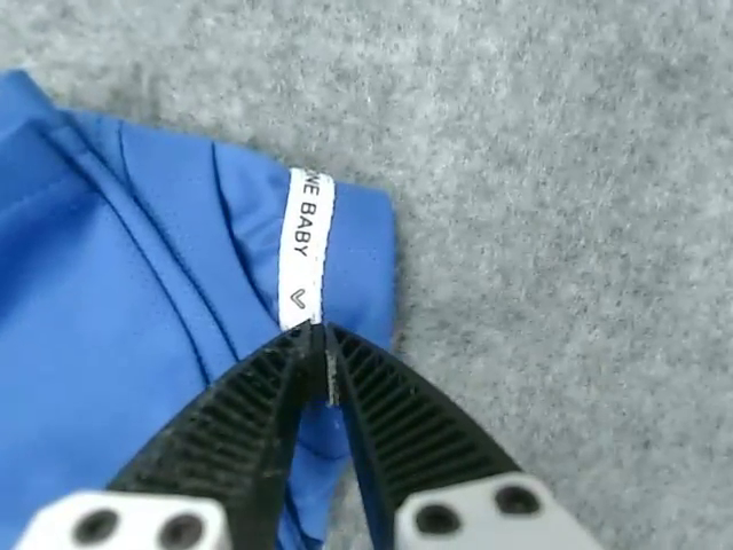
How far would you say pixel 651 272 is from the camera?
154 millimetres

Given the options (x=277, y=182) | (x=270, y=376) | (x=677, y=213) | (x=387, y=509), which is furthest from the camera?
(x=677, y=213)

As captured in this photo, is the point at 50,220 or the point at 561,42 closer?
the point at 50,220

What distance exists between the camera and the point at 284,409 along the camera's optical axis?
10.4 centimetres

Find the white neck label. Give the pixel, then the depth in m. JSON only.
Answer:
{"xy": [306, 245], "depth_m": 0.133}

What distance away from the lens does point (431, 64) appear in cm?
14.2

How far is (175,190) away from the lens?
129 mm

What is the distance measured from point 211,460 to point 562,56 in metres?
0.135

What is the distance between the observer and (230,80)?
13.6cm

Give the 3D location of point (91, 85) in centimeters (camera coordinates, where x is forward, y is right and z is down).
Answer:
(13.2, -6.8, -4.6)

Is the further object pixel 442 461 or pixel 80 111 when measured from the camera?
pixel 80 111

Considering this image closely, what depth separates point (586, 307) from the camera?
0.500 ft

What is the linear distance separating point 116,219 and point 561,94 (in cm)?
12.3

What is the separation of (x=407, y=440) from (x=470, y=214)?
2.91 inches

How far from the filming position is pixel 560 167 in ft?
0.486

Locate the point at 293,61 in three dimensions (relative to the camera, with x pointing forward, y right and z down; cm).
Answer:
(13.8, -1.7, -5.4)

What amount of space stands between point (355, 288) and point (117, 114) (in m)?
0.075

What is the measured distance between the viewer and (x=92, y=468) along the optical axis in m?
0.132
